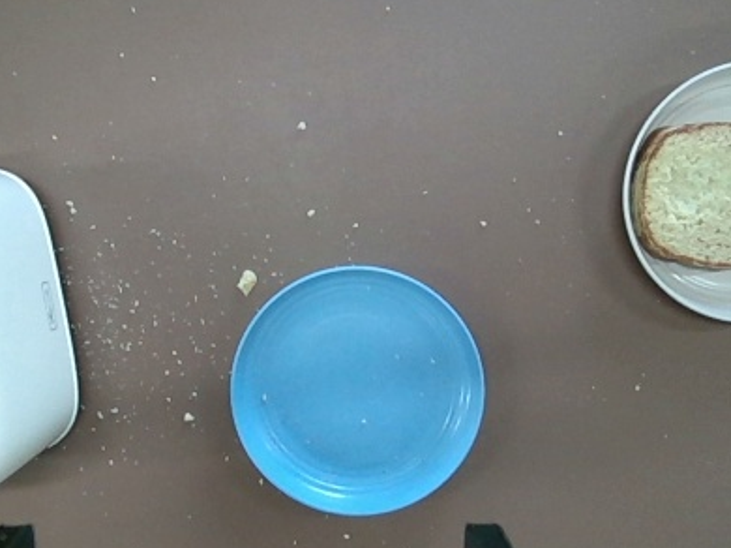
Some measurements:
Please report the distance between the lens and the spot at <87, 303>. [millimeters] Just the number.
576
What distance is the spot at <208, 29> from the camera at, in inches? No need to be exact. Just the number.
22
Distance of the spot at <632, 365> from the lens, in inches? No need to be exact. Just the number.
24
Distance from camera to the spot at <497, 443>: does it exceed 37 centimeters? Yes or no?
yes
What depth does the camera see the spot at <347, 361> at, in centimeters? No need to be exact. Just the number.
58
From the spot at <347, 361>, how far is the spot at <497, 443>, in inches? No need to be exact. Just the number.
6
